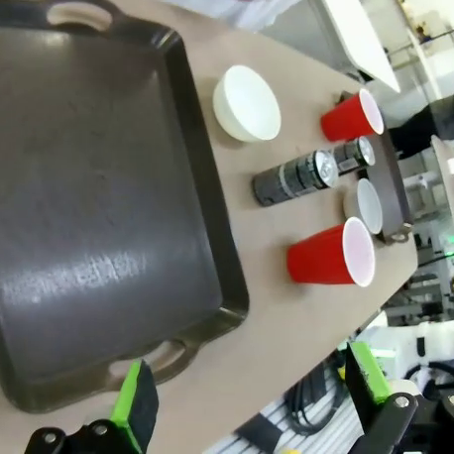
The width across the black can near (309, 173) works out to 0.046 metres.
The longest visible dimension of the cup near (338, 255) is 0.128 metres.
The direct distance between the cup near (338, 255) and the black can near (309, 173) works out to 0.114 metres.
